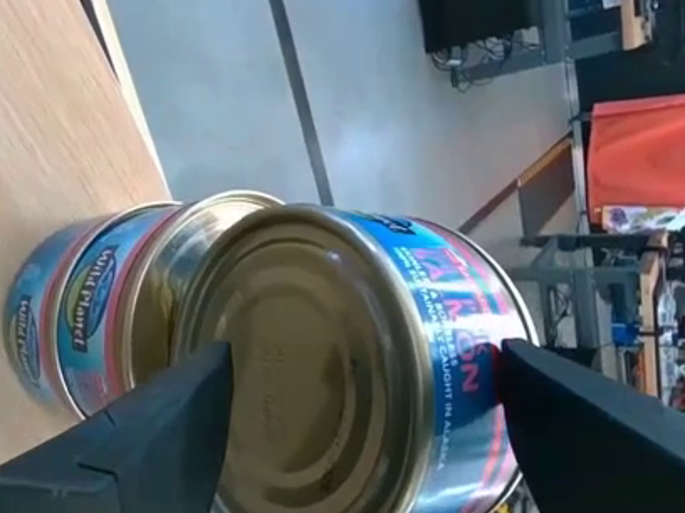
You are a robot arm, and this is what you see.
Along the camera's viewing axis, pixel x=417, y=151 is 2.48 metres out.
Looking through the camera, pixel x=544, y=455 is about 0.09 metres away.
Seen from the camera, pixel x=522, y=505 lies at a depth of 3.49 metres.
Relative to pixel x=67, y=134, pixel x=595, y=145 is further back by 3.76 metres.
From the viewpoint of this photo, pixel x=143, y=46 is 1.34 metres away.
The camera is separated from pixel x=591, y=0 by 2.46 metres.
